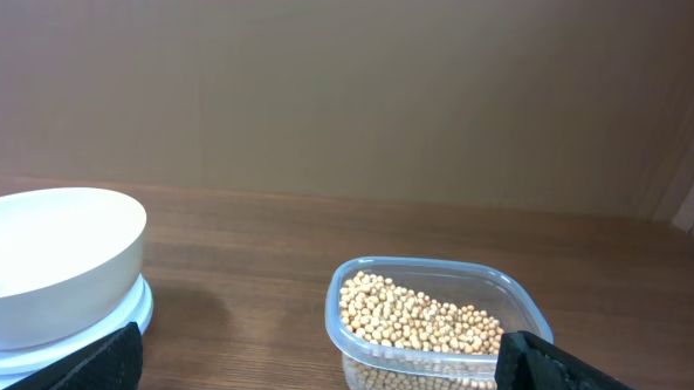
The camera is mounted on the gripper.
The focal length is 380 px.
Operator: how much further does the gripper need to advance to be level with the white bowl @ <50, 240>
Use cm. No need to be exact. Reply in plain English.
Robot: The forward distance from the fingertips along the gripper's pointing direction to the white bowl @ <50, 240> is 24cm.
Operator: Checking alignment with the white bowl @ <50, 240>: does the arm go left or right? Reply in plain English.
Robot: To reach the white bowl @ <50, 240>, the hand has to go left.
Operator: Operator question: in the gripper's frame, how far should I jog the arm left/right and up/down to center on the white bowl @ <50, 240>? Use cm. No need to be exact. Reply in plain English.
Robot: To center the white bowl @ <50, 240> on the tool axis, the gripper moves 27cm to the left and 11cm down.
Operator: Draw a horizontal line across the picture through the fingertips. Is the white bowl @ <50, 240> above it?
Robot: Yes.
